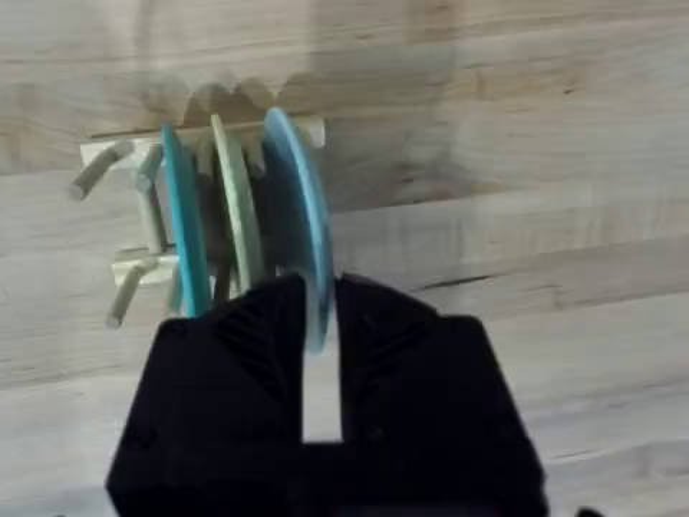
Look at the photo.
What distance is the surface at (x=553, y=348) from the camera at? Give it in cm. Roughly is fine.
That's 38 cm.
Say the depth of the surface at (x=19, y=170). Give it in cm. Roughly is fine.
About 27 cm.
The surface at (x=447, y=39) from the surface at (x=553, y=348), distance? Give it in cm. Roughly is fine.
It comes to 23 cm.
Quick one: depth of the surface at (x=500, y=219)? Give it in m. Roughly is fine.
Depth: 0.33 m.
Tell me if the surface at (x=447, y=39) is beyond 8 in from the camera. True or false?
True.
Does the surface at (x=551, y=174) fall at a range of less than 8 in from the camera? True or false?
False.
